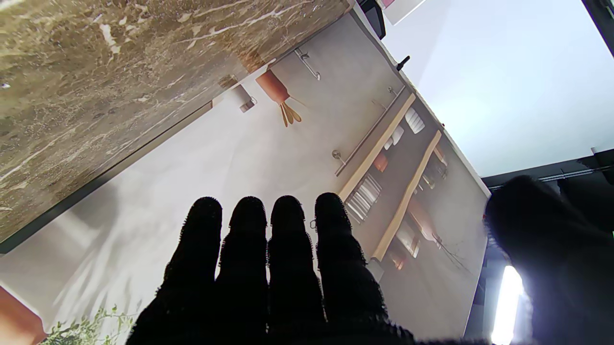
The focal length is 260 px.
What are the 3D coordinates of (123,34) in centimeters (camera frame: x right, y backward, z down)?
(-13.6, -20.4, -10.7)

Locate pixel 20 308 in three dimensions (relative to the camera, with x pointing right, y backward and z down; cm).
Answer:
(-46.7, -42.8, 23.2)

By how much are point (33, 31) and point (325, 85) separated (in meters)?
0.822

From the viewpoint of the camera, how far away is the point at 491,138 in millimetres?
2160

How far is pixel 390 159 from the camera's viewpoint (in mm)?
970

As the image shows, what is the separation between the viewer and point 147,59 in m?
0.257

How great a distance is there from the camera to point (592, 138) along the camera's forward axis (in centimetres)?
185.2

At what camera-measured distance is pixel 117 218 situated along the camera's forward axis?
0.531 metres

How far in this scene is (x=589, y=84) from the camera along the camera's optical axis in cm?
160.0

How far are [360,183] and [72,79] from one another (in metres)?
0.775

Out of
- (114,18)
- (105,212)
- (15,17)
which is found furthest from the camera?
(105,212)

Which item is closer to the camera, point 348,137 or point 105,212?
point 105,212

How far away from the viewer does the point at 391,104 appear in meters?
1.053

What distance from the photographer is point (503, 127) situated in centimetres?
204.6

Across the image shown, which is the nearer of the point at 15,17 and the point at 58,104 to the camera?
the point at 15,17

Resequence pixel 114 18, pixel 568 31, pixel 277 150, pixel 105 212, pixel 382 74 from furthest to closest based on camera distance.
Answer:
pixel 568 31, pixel 382 74, pixel 277 150, pixel 105 212, pixel 114 18

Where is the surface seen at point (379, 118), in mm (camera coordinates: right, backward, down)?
(310, -998, -201)

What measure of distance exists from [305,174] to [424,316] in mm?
631

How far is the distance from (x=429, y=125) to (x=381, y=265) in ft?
2.237

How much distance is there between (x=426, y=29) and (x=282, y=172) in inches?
64.47

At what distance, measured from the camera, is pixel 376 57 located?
1.081 metres

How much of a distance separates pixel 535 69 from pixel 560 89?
231mm
